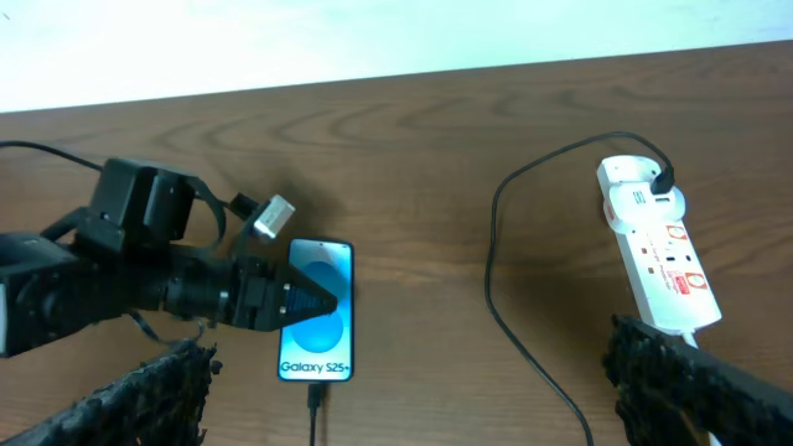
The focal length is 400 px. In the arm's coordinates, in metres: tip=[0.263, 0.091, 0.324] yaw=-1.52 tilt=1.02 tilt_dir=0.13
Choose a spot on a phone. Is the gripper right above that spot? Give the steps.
Phone: at (315, 352)
Going straight down, the gripper lands: below the picture
Error right in the picture ≈ -0.126 m
Error up in the picture ≈ 0.096 m
Picture right, in the arm's axes = (cos(yaw), sin(yaw)) = (cos(-1.52), sin(-1.52)) = (0.051, -0.999)
Picture up, in the arm's axes = (-sin(yaw), cos(yaw)) = (0.999, 0.051)
Move = error right × picture right + error up × picture up = -0.126 × (0.051, -0.999) + 0.096 × (0.999, 0.051) = (0.089, 0.131) m
Target = tip + move = (0.263, 0.091) + (0.089, 0.131) = (0.352, 0.222) m
Distance to move = √(0.089² + 0.131²) = 0.158 m
Lined up (within 0.02 m)? 0.158 ≥ 0.02, so no
